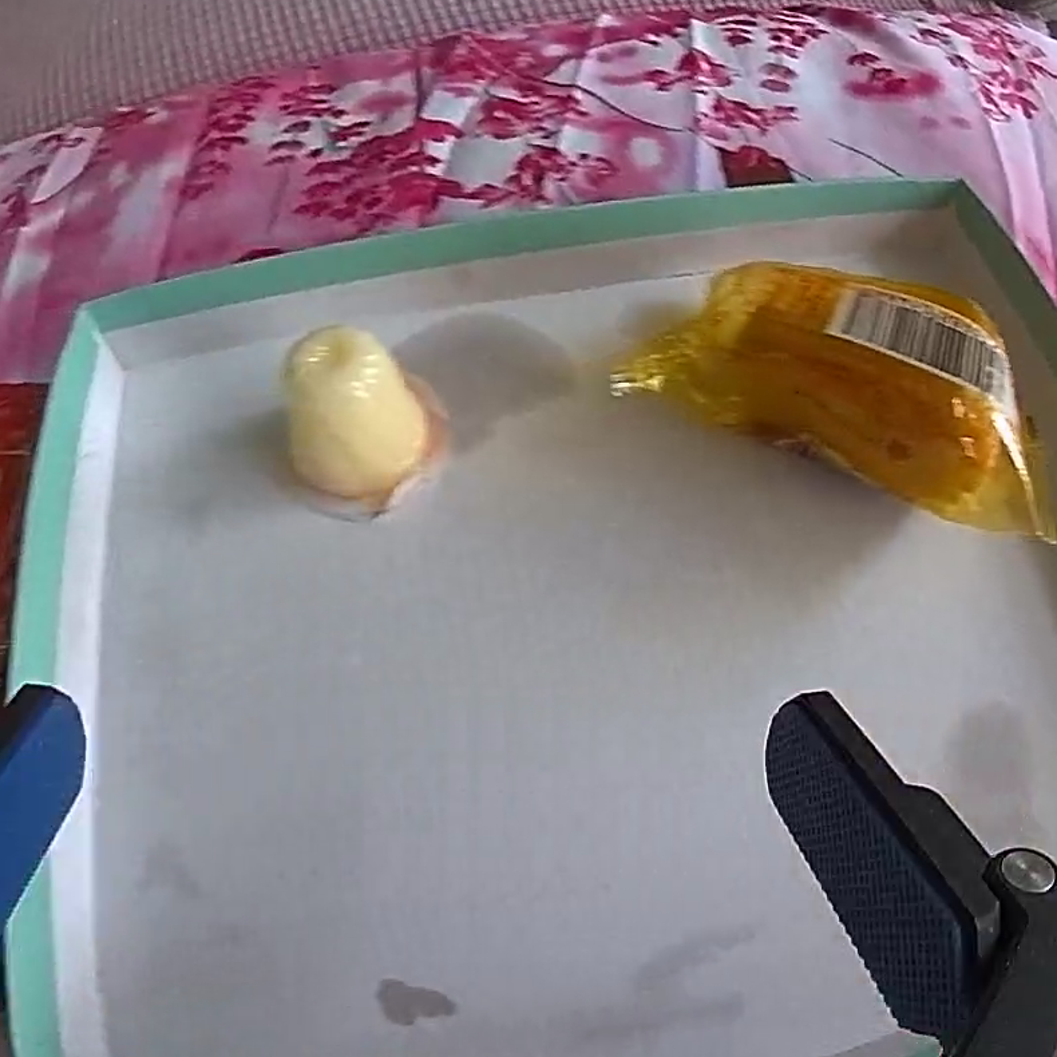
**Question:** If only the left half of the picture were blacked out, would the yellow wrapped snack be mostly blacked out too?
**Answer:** No

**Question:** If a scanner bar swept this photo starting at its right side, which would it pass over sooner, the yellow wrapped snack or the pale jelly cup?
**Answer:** The yellow wrapped snack

